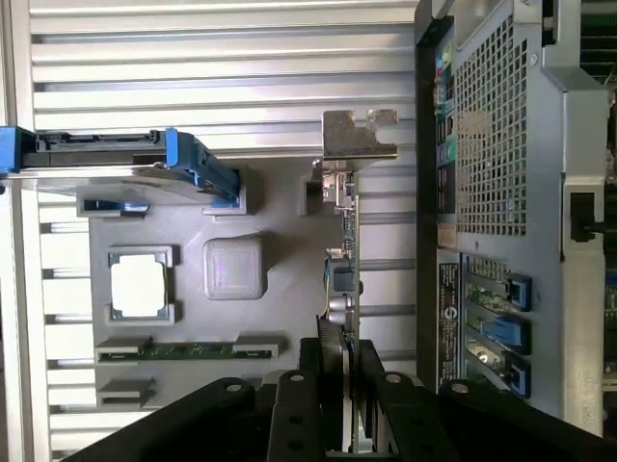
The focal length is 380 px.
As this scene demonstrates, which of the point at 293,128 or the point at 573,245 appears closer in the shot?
the point at 573,245

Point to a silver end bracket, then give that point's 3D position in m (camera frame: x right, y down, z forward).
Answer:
(360, 135), at (0.017, -0.033, 0.126)

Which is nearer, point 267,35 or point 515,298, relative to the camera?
point 515,298

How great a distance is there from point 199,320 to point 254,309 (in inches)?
1.86

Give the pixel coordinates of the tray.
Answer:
(281, 242)

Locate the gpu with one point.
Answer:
[345, 259]

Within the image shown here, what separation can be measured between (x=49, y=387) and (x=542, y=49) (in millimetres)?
429

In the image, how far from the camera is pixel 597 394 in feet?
0.501

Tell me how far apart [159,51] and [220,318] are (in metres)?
0.234

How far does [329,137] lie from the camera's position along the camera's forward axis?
127mm

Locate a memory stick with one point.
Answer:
(188, 350)

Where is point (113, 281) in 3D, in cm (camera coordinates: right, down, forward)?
(-15.7, 3.7, 30.4)

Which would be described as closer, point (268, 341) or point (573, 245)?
point (573, 245)

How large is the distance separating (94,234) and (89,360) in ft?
0.367

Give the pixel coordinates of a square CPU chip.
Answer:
(140, 287)

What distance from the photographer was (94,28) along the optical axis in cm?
32.1

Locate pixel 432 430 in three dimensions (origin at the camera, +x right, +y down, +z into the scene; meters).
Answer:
(0.026, 0.041, 0.078)

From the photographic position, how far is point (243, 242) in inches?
7.09

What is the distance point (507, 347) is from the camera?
0.194 meters

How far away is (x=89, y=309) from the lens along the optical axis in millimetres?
326

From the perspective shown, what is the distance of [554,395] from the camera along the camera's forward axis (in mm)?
159

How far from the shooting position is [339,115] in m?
0.128
